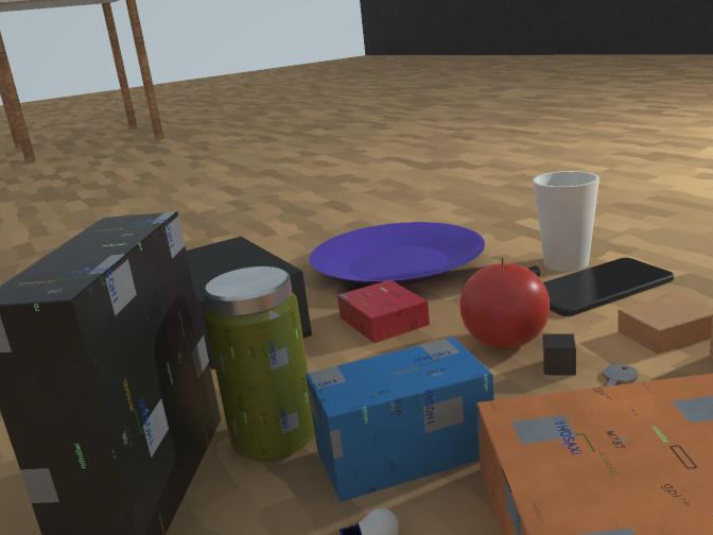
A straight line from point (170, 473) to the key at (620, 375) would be 37 cm long.
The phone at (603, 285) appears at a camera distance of 75 cm.
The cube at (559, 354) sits 59 cm from the camera.
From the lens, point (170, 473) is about 48 cm away.
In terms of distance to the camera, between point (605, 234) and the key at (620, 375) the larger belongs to point (605, 234).
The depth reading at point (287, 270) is 71 cm.
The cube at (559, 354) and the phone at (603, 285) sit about 19 cm from each other.
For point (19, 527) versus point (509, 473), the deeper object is point (19, 527).
